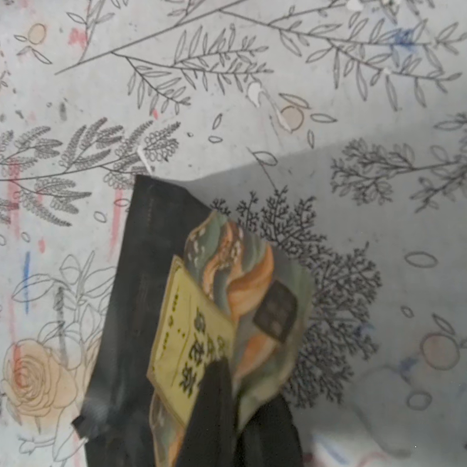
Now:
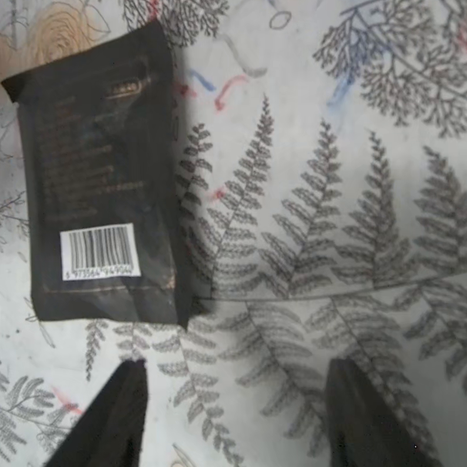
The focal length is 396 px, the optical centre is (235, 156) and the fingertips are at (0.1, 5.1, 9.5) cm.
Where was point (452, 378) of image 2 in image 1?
out of view
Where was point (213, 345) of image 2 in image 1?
out of view
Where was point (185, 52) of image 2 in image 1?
[304, 414]
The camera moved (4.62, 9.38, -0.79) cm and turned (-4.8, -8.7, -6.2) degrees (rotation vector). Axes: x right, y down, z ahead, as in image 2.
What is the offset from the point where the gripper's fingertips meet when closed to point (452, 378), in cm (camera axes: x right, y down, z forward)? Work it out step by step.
Same point in image 1: out of view, so can't triangulate
Depth by eye ≈ 9.0 cm
Right of the camera ≈ 4.9 cm
Down from the camera ≈ 4.7 cm
Offset = (right, down, depth) - fingertips = (4.9, 4.7, 9.0) - (0.1, 5.1, 9.5) = (4.8, -0.4, -0.5) cm
Between the fingers? maybe
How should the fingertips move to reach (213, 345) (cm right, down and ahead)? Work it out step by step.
Same point in image 1: out of view, so can't triangulate
Depth by eye ≈ 11.7 cm
Right of the camera ≈ -0.7 cm
Down from the camera ≈ 5.2 cm
Offset = (right, down, depth) - fingertips = (-0.7, 5.2, 11.7) - (0.1, 5.1, 9.5) = (-0.8, 0.1, 2.2) cm
Between the fingers? no
